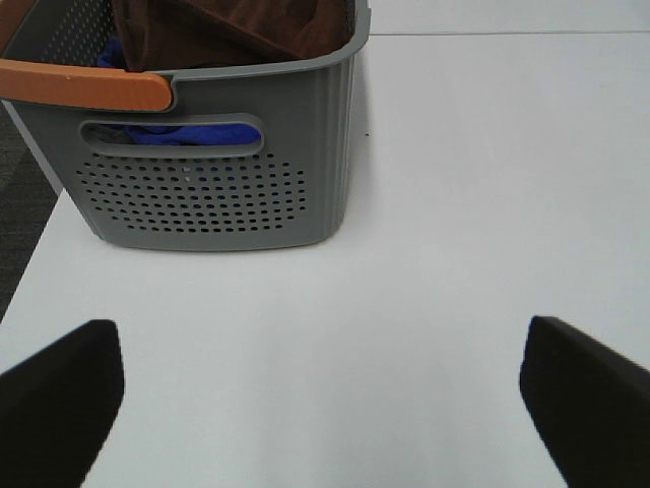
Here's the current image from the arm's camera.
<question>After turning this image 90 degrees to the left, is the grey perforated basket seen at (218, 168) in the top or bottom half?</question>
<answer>Bottom.</answer>
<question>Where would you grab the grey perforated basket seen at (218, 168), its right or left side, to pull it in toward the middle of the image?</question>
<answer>Right.</answer>
